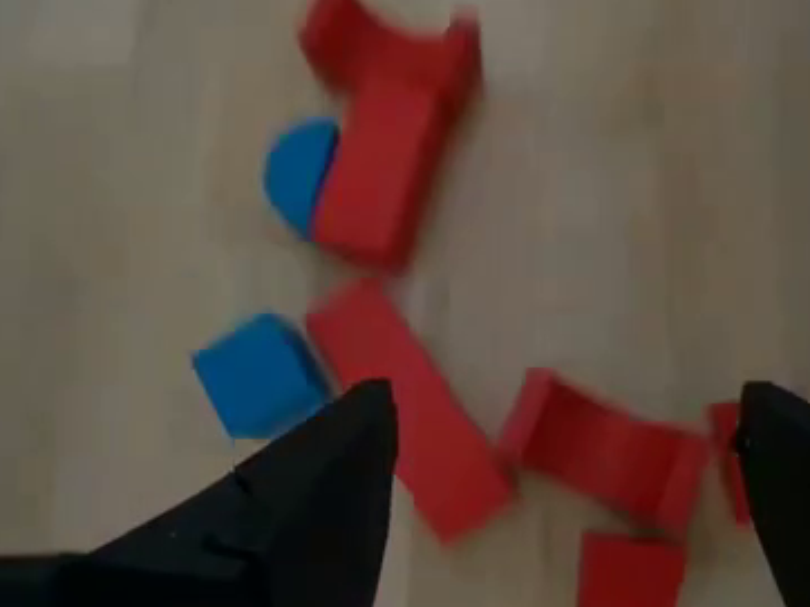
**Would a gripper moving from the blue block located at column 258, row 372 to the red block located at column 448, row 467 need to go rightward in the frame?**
Yes

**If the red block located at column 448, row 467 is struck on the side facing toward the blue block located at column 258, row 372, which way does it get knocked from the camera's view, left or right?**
Right

